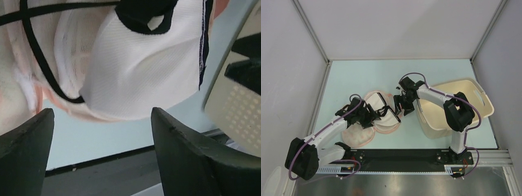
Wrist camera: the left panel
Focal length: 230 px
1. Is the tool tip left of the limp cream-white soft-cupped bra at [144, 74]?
Yes.
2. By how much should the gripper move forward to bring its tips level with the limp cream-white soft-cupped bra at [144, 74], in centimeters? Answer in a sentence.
The along-axis distance from the fingertips to the limp cream-white soft-cupped bra at [144, 74] works out to 3 centimetres.
